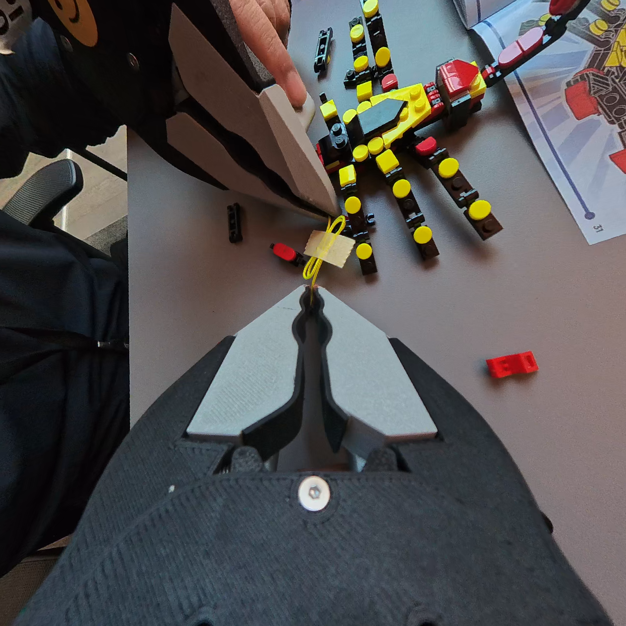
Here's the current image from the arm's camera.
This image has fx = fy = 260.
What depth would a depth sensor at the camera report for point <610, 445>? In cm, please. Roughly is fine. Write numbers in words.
ten centimetres
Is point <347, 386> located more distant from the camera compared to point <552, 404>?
no
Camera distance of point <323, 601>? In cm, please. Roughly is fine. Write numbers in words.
four centimetres
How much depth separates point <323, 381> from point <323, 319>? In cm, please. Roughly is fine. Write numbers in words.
three centimetres
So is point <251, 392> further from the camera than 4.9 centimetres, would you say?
yes
